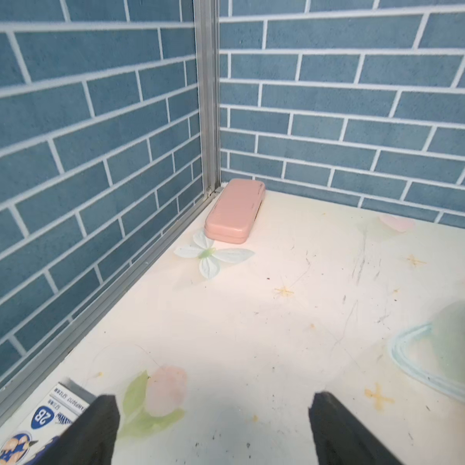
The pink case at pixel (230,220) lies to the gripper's right.
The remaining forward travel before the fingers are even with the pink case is 314 mm.
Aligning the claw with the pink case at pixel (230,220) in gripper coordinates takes 25 mm right and 63 mm down.
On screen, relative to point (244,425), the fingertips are higher.
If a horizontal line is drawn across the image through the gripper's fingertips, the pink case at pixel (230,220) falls above it.
